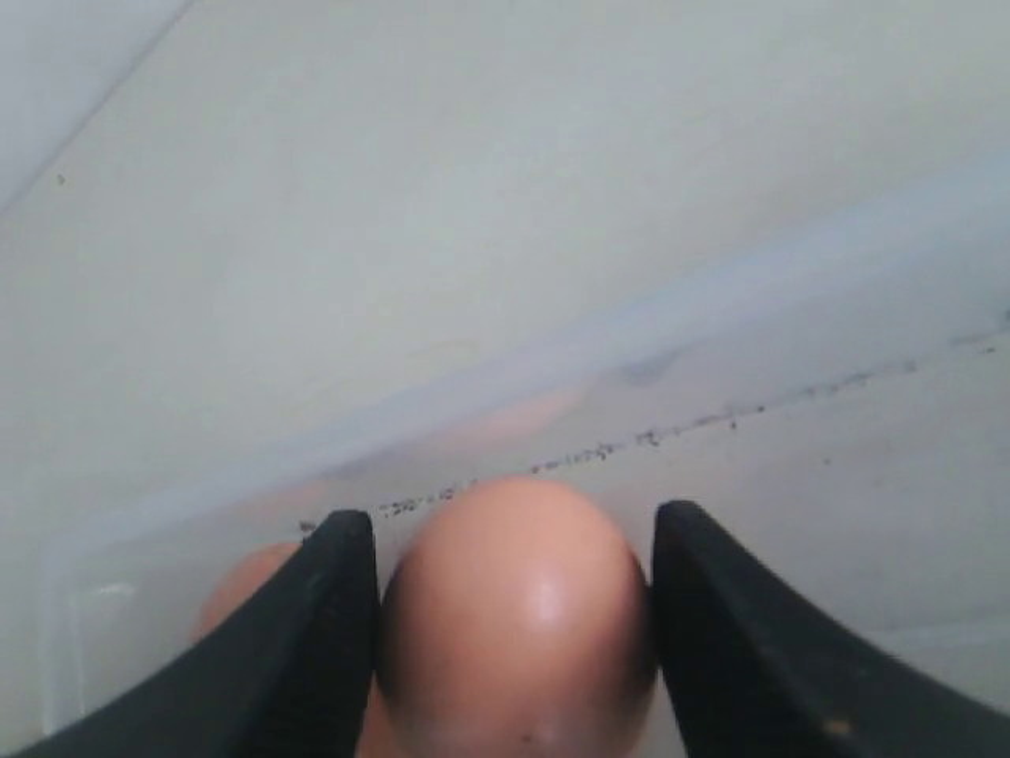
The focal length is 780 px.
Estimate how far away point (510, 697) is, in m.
0.094
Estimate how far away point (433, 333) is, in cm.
18.4
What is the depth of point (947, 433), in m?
0.119
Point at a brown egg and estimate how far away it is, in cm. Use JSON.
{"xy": [516, 646], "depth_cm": 9.6}
